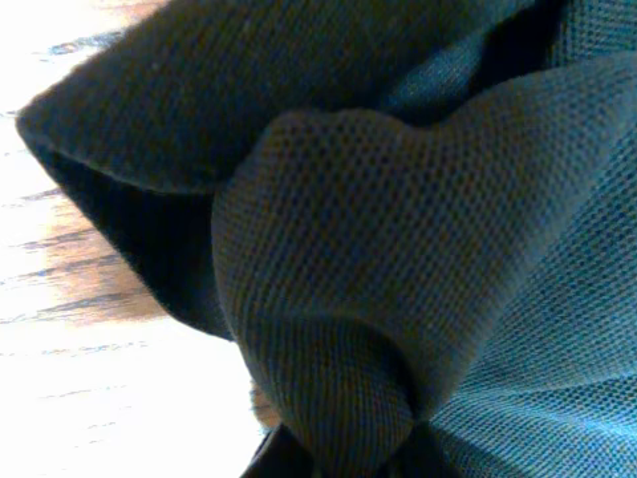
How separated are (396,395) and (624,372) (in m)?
0.052

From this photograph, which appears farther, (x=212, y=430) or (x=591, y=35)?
(x=212, y=430)

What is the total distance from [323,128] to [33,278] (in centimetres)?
6.5

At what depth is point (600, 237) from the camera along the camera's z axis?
0.071 m

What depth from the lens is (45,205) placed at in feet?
0.265

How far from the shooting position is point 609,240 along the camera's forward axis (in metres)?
0.070

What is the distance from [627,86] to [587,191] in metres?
0.017

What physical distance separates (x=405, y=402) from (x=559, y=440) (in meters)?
0.055

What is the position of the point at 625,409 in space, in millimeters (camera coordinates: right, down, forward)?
(67, 37, 88)

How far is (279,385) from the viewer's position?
66mm

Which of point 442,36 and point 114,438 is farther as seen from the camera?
point 114,438

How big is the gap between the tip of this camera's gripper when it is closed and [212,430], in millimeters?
36

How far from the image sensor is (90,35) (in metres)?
0.071

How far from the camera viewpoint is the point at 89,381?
0.096m

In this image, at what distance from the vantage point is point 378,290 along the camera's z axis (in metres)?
0.063

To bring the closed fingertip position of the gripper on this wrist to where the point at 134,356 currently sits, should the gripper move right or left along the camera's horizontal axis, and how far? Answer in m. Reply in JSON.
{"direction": "left", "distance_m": 0.046}

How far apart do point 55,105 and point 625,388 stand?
116 mm

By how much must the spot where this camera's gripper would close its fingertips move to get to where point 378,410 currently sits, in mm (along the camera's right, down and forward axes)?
(1, -8, -30)

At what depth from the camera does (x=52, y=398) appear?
97 mm

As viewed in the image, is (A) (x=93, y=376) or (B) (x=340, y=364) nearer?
(B) (x=340, y=364)

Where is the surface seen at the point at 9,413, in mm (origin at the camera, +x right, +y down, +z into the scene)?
(-65, 37, 97)

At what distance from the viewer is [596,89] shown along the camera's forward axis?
62mm

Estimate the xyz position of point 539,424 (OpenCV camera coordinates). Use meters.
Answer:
(0.051, 0.043, 0.095)
